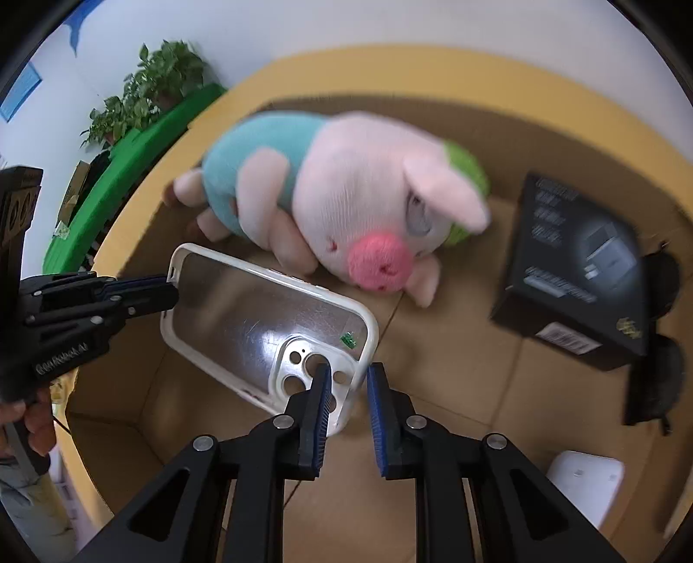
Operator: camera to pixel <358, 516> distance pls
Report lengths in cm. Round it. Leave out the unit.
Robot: 12
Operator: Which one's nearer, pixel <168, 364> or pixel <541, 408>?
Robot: pixel <541, 408>
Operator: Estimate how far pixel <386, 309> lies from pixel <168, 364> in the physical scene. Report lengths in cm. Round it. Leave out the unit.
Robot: 19
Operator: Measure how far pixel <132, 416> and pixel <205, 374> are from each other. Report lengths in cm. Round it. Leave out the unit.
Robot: 11
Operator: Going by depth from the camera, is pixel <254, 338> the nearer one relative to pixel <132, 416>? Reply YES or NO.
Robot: YES.
